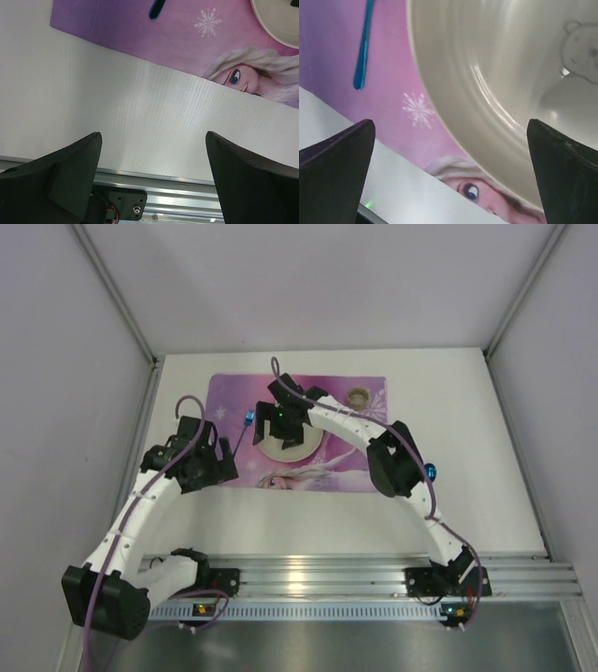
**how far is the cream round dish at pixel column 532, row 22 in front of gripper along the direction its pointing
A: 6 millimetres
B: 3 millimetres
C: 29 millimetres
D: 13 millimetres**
C

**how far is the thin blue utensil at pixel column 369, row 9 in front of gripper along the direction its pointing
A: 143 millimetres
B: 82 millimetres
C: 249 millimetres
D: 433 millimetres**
B

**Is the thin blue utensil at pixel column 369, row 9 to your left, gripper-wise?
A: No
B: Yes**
B

